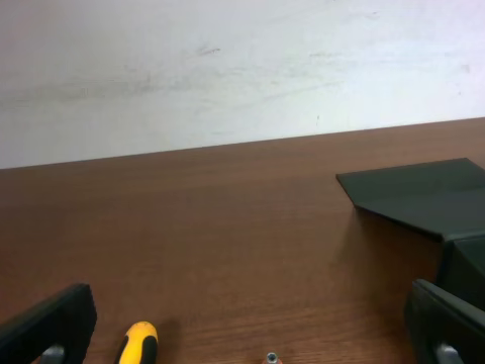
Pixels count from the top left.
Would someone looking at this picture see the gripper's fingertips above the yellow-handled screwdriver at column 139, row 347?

Yes.

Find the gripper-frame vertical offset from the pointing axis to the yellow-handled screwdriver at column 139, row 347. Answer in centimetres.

Shift 14.0 centimetres down.

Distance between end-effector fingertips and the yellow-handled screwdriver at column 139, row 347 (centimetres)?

My estimate: 18.5 centimetres.

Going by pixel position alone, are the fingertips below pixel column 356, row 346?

No.

